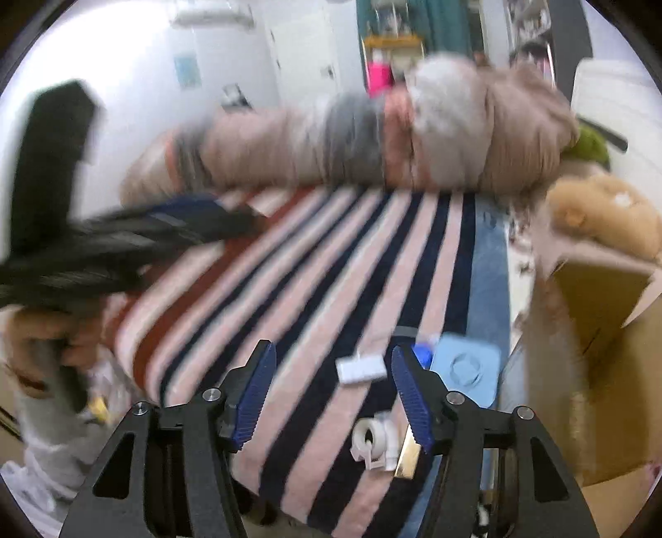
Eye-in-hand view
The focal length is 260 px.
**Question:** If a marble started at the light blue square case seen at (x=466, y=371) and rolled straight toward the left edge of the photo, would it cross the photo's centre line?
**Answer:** yes

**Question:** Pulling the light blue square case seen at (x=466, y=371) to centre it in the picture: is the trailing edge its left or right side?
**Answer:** right

